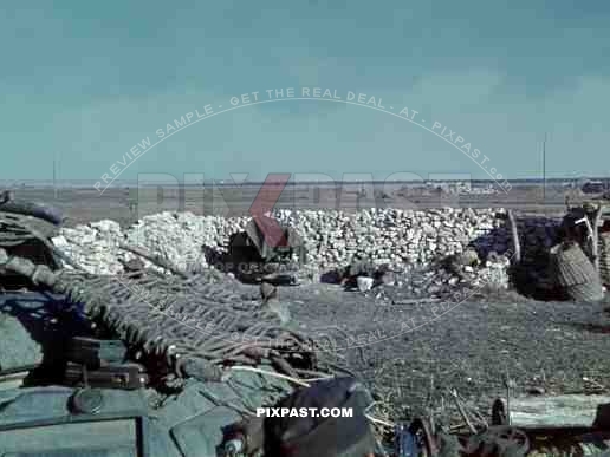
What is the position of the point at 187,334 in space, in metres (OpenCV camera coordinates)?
(-0.60, 0.55, 3.91)

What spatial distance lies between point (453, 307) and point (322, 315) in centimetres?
262

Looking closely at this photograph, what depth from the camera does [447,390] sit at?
781 centimetres

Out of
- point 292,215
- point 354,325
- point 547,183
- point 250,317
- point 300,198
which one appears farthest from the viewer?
point 547,183

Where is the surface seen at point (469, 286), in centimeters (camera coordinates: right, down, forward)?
(339, 119, 1579)

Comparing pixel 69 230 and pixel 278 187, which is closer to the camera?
pixel 69 230

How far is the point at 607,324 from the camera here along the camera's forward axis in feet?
40.2

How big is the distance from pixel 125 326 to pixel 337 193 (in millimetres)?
31405

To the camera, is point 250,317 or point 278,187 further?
point 278,187

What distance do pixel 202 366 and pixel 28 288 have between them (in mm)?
1707

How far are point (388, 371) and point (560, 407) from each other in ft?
14.8

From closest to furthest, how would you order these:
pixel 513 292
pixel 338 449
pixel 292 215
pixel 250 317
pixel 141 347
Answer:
pixel 338 449 → pixel 141 347 → pixel 250 317 → pixel 513 292 → pixel 292 215

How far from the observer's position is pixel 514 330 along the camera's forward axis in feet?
38.7

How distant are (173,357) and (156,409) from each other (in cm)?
37

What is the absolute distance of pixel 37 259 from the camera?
15.4ft

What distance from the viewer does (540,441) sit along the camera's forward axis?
434 centimetres

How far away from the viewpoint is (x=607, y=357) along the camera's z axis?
31.7 ft

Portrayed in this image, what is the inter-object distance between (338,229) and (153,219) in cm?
481

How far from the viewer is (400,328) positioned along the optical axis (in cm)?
1207

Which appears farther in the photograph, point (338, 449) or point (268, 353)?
point (268, 353)

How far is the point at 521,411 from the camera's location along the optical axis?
4.29 meters

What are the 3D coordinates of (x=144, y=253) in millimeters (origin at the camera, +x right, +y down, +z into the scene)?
(-1009, 156, 4803)

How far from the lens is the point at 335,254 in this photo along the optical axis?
18.9 m
